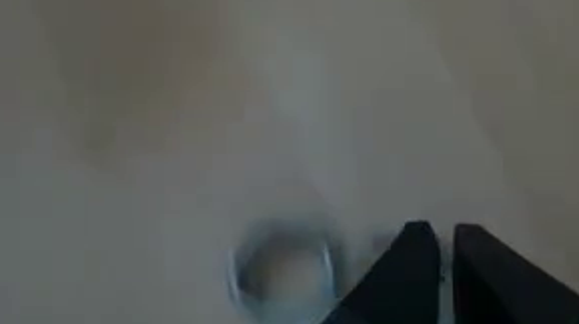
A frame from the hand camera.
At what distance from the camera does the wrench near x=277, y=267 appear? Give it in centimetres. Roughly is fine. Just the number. 14
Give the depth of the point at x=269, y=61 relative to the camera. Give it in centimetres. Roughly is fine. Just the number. 15
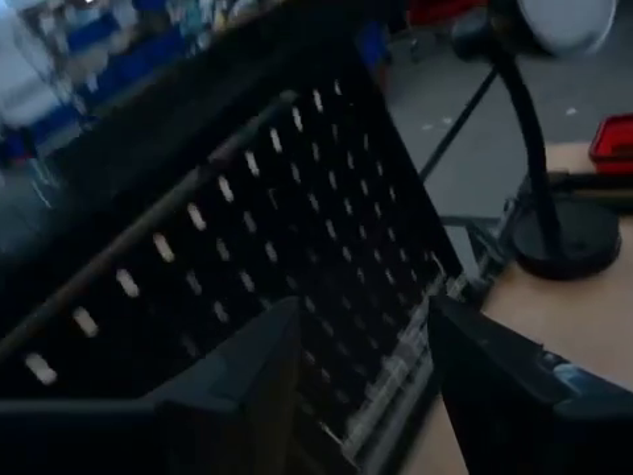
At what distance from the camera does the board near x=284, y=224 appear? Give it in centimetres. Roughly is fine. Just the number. 34
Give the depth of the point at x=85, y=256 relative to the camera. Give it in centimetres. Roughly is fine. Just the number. 24
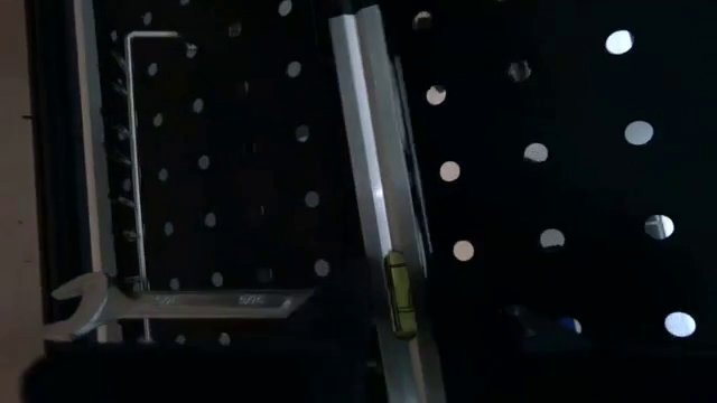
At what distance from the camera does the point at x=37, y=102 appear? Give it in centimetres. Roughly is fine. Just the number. 23
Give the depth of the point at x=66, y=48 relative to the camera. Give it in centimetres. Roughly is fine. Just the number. 24
